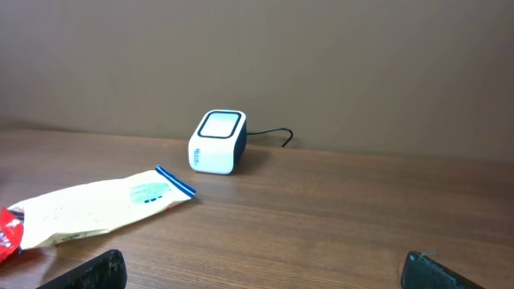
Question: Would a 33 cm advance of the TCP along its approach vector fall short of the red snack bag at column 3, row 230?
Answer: No.

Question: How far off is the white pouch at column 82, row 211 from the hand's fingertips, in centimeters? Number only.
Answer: 36.9

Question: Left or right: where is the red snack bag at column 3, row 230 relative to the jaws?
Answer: left

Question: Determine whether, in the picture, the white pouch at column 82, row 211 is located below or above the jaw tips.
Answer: Above.

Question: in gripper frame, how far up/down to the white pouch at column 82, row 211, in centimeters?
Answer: down 14.7

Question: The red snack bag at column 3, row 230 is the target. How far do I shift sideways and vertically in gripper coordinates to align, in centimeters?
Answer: left 33.4 and down 16.3

